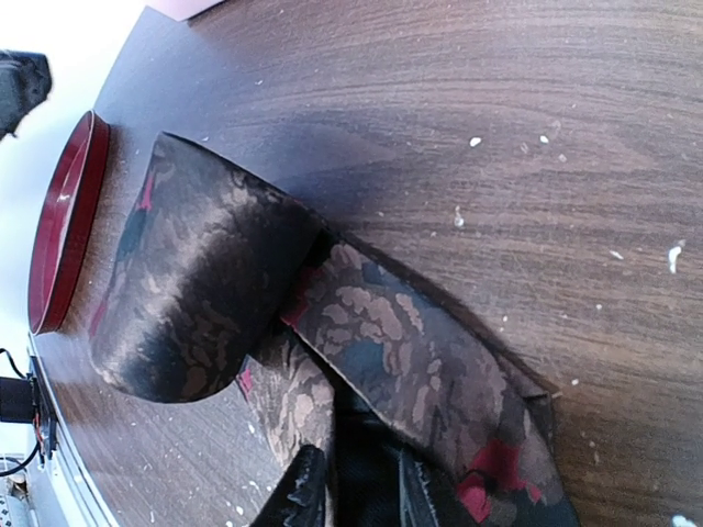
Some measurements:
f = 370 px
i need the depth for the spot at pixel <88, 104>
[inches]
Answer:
19.9 in.
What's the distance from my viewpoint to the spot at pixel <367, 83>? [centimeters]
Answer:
13.7 cm.
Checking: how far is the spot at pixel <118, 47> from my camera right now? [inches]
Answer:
20.2 in.
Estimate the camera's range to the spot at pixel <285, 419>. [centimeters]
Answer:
10.5 cm.
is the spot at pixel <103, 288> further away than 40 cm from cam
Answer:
No.
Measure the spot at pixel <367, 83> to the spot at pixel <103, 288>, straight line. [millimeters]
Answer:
256 mm.
